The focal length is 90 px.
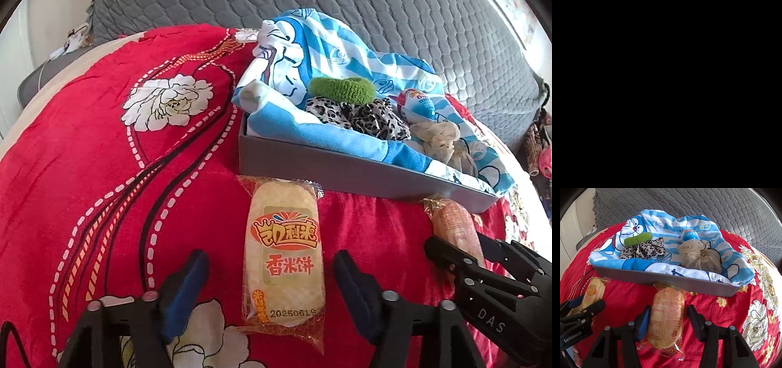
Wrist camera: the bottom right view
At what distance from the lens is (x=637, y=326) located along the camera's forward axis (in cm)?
7.0

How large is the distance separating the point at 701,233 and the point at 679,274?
0.20m

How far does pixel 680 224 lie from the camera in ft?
0.70

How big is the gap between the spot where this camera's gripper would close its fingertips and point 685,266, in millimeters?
76

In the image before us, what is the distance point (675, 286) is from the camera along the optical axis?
12.3 centimetres

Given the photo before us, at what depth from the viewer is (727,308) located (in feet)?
0.38

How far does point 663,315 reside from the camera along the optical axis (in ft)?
0.30

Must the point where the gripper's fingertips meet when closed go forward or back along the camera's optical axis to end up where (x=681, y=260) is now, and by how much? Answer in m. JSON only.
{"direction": "forward", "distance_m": 0.024}

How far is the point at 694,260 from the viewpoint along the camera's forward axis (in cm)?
13.8

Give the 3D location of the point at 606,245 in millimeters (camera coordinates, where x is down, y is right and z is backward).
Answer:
(-101, -164, -157)

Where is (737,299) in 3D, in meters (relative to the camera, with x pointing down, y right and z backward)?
(0.028, 0.125, -0.119)

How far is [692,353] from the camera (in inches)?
3.20

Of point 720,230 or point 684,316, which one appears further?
point 720,230

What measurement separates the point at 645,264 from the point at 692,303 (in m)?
0.09

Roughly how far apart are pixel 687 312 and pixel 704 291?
44 millimetres

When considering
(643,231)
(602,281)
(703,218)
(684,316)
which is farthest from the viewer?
(643,231)

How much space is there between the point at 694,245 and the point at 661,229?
6.87 inches

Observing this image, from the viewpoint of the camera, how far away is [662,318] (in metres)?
0.09

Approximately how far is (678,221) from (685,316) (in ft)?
0.89

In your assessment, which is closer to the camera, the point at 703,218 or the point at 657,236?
the point at 703,218

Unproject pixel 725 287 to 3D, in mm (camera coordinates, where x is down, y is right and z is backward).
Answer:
(3, 81, -107)

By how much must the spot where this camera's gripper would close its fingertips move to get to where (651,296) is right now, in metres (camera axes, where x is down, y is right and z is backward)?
(-0.018, -0.031, -0.001)

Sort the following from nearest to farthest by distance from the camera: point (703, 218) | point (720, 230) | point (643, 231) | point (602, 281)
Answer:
point (602, 281) → point (703, 218) → point (643, 231) → point (720, 230)

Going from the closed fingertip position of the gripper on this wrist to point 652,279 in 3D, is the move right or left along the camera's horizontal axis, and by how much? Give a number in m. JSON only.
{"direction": "left", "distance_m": 0.028}

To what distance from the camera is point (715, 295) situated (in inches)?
5.12

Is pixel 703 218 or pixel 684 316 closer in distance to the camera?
pixel 684 316

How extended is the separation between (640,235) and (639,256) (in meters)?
0.05
